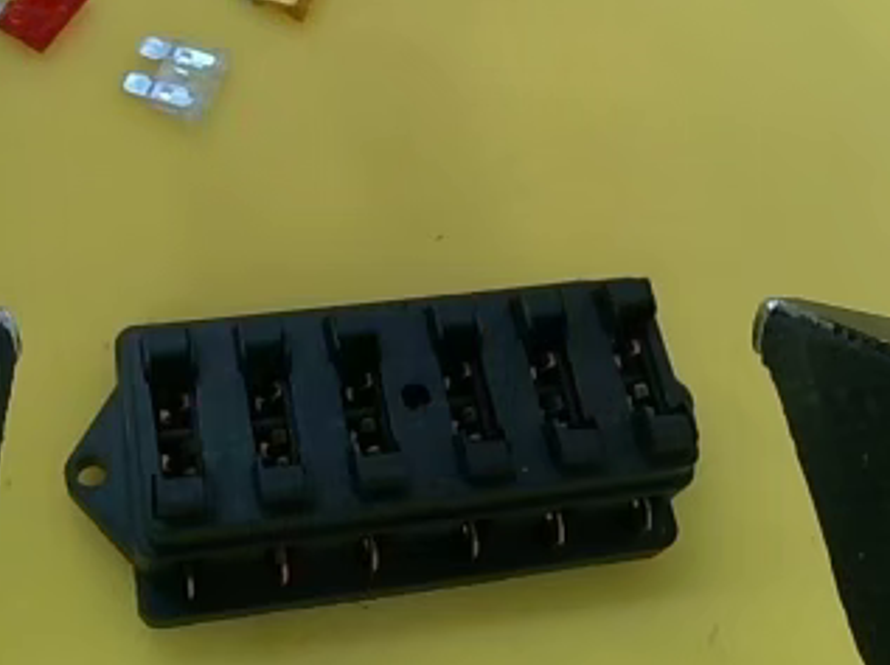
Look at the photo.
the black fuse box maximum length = 102 mm.
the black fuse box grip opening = 45 mm.
